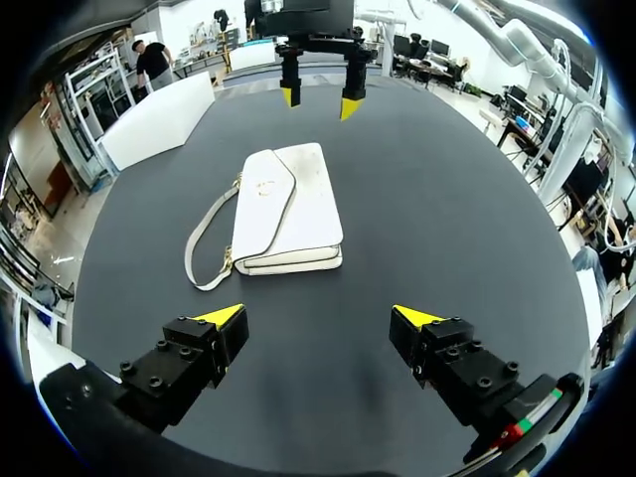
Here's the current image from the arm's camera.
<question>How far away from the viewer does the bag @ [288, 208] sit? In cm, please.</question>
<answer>26.1 cm</answer>
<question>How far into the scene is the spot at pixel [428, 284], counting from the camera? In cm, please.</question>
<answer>25.7 cm</answer>
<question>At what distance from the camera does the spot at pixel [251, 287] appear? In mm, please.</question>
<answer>261 mm</answer>
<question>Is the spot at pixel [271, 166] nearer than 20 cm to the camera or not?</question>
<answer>no</answer>
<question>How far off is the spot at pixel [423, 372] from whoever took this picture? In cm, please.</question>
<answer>6.7 cm</answer>
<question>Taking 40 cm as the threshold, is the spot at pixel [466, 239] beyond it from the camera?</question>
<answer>no</answer>
